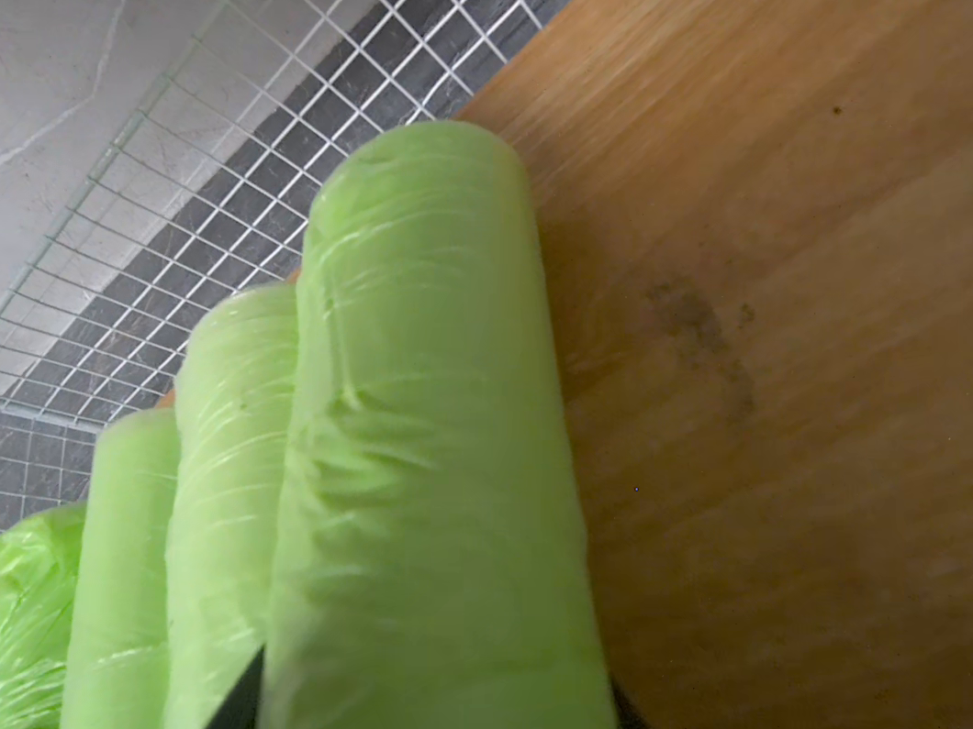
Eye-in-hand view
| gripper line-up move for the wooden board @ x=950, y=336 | 77 mm to the right; 44 mm up. |
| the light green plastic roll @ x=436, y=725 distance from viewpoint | 66 mm. |
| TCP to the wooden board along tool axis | 19 mm. |
